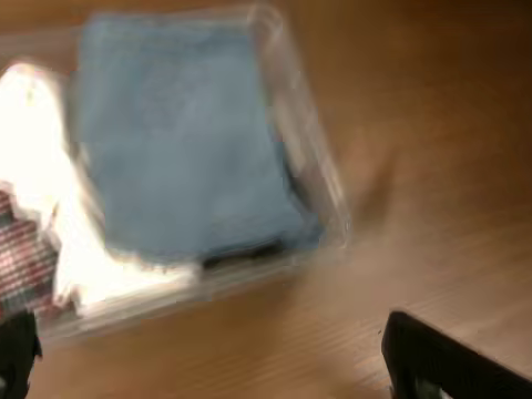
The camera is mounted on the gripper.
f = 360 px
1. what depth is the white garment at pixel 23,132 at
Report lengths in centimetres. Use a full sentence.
The white garment at pixel 23,132 sits 30.8 centimeters from the camera.
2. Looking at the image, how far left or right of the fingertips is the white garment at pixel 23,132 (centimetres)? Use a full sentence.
To line the gripper up with the white garment at pixel 23,132, it needs to move 16.3 centimeters left.
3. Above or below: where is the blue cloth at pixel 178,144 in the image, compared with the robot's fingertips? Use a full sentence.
In the image, the blue cloth at pixel 178,144 is above the robot's fingertips.
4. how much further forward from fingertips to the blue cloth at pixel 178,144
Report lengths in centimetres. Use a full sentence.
The fingertips would come level with the blue cloth at pixel 178,144 after a forward move of 25.4 centimeters.
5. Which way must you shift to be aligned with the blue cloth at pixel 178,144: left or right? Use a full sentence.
The blue cloth at pixel 178,144 is positioned to the gripper's left.
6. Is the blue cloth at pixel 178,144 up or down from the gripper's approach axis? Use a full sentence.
In the gripper's own frame, pointing straight at the blue cloth at pixel 178,144 requires the gripper to move down.
